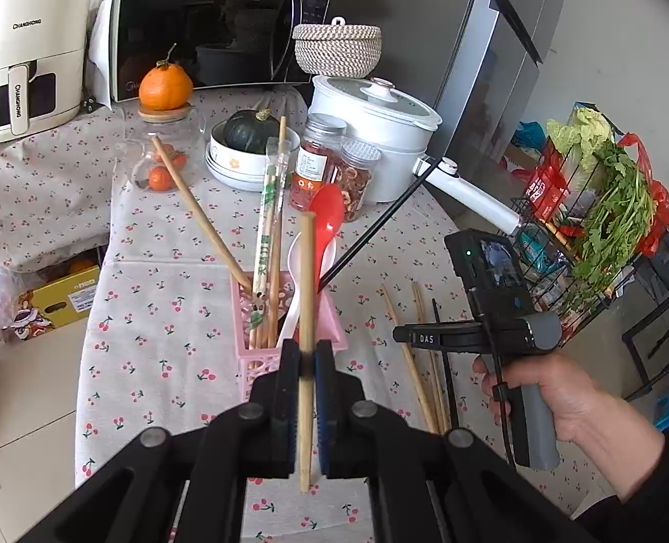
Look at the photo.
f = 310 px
(1) From the camera, how far is the dark green squash at (249, 132), in cm? Just the number.
Solution: 42.9
(2) Distance of the counter at (157, 337) from camera < 20 cm?
Solution: No
(3) Determine whether the single wooden chopstick at (306, 307) is positioned farther from the camera than point (355, 102).
Solution: No
(4) Report the depth value at the red spoon at (327, 221). In cm, please. Just the number.
Solution: 22.4
(5) For the log: distance between the white pot at (376, 124) and the single wooden chopstick at (306, 307), in cm? Just the number.
Solution: 37.6
